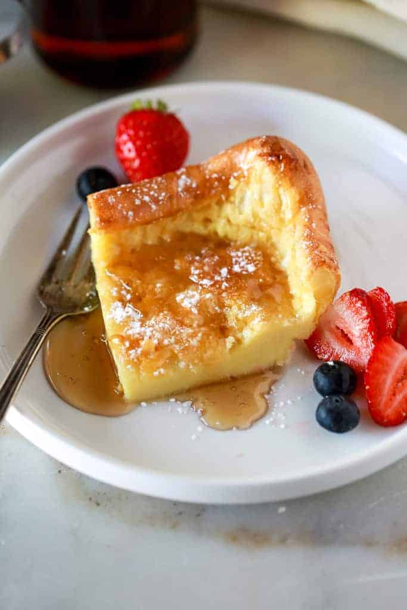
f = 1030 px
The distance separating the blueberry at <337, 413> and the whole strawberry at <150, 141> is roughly 157 mm.
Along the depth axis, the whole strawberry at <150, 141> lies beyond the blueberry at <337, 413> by 93 mm.
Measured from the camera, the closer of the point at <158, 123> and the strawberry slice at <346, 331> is the strawberry slice at <346, 331>.
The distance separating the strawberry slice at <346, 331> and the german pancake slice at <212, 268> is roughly 59 mm.
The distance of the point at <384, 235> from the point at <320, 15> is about 173 mm.
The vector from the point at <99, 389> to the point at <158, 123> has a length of 133 mm.
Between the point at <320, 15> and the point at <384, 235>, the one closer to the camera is the point at <384, 235>.
